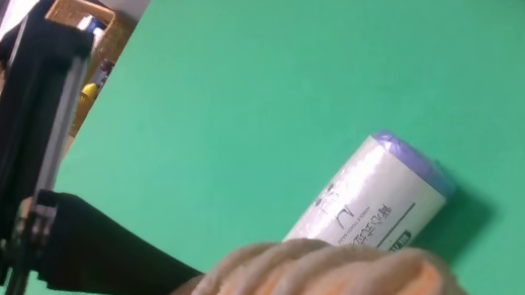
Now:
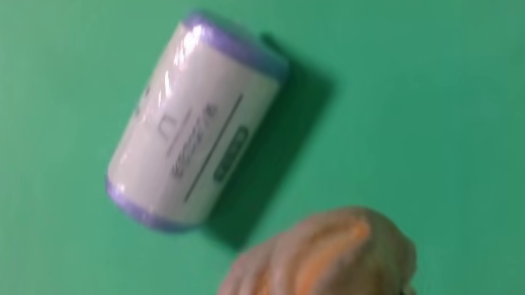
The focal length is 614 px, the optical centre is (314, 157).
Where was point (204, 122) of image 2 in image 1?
[378, 220]
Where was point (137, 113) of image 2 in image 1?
[318, 202]
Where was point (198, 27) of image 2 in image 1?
[388, 141]
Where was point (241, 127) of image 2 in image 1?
[406, 231]
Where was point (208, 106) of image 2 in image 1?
[384, 207]
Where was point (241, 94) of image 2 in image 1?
[413, 202]
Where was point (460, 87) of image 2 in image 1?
out of view
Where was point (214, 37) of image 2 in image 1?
[401, 151]
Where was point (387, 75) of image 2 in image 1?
out of view
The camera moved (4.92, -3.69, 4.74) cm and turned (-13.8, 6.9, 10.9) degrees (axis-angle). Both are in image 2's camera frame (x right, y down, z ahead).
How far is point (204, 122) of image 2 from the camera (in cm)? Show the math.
Match in image 1: (378, 220)
Lens distortion: small
Corrected for the turn = (378, 220) rotated by (13.8, -6.9, -10.9) degrees = (301, 66)
Parallax in x = 301 − 204 = 97 px
Pixels from centre = 301 − 314 = -13 px
Depth = (focal length × move right − pixels from centre × move ahead) / parallax = (614 × 4.92 − (-13) × 4.74) / 97 = (3020.88 − (-61.62)) / 97 = 3082.5 / 97 = 31.8 cm
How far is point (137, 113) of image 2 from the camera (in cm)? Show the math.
Match in image 1: (318, 202)
Lens distortion: small
Corrected for the turn = (318, 202) rotated by (13.8, -6.9, -10.9) degrees = (238, 59)
Parallax in x = 238 − 137 = 101 px
Pixels from centre = 238 − 314 = -76 px
Depth = (focal length × move right − pixels from centre × move ahead) / parallax = (614 × 4.92 − (-76) × 4.74) / 101 = (3020.88 − (-360.24)) / 101 = 3381.12 / 101 = 33.5 cm
